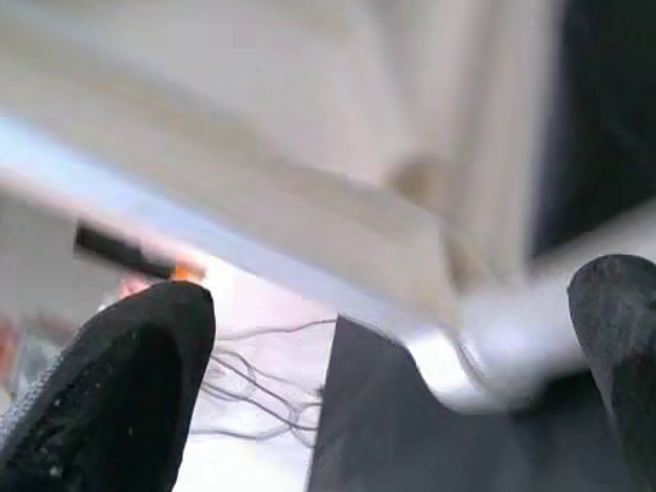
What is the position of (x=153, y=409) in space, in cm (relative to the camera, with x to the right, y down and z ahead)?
(-2.3, 2.1, 7.7)

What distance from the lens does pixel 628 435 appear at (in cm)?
8.5

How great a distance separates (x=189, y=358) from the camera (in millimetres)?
88

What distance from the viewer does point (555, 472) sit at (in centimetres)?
23.1

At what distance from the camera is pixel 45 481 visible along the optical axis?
0.193 ft

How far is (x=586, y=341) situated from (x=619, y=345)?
0.041 feet

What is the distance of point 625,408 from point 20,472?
0.260ft

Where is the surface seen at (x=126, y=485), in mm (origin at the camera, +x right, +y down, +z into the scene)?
(-24, 29, 71)

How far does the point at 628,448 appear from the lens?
8.6 centimetres

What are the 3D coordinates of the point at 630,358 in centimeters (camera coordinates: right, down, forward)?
(4.4, 1.6, 8.2)

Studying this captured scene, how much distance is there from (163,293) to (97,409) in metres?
0.03

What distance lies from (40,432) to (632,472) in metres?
0.08

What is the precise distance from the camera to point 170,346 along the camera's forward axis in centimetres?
8.2

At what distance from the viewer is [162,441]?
0.261 ft

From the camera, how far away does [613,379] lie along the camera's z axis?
0.09m

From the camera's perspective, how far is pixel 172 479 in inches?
3.39
